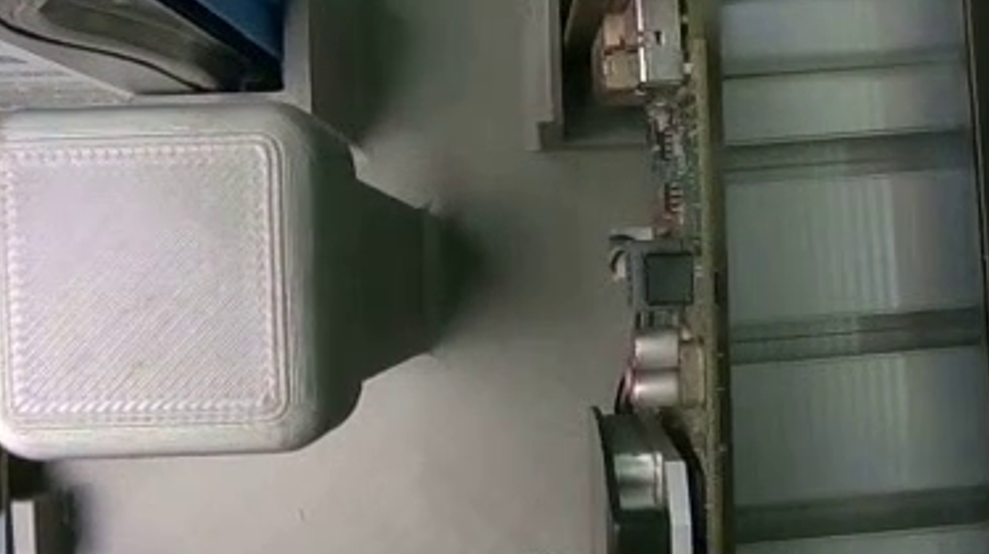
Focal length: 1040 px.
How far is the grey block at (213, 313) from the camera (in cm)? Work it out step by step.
Real size ~ 2.8 cm
Opposite edges: (206, 100), (218, 453)
Size in the image = sqrt((218 - 206)**2 + (453 - 100)**2) = 353 px
Depth = focal length * real size / size in the image = 1040 * 2.8 / 353 = 8.2 cm
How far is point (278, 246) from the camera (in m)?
0.08
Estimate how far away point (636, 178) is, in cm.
22.2
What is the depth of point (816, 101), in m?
0.23
